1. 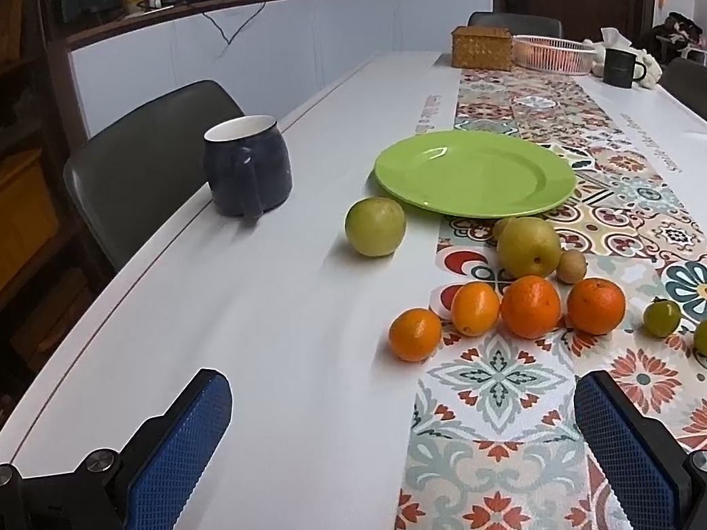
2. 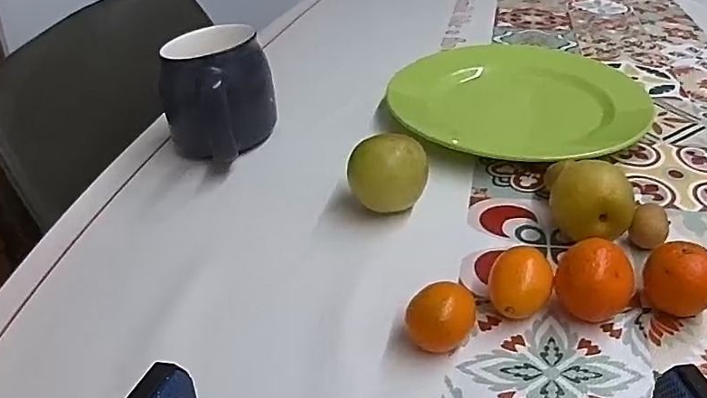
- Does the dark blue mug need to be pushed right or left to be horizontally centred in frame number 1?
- Right.
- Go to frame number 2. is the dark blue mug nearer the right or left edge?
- Left.
